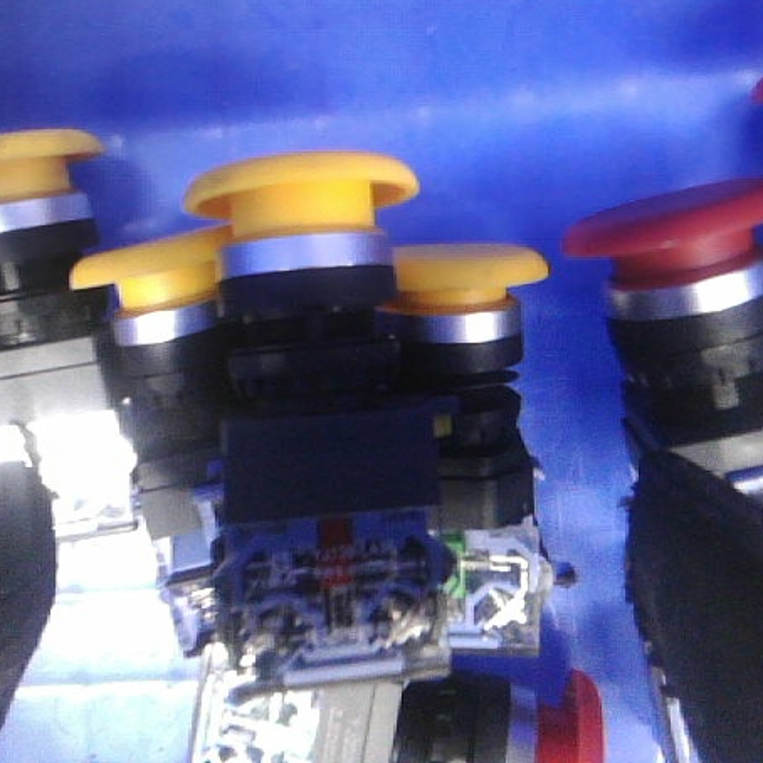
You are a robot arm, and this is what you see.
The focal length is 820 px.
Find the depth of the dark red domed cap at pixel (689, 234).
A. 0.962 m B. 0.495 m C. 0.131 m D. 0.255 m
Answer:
C
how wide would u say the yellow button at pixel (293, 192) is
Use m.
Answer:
0.012 m.
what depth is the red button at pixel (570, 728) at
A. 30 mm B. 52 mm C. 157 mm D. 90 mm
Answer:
C
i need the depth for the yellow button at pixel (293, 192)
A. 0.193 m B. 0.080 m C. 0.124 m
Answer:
C
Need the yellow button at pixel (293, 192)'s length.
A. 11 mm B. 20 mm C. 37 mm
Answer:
C
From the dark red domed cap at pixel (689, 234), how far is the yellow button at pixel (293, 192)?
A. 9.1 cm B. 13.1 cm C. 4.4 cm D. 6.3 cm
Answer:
D
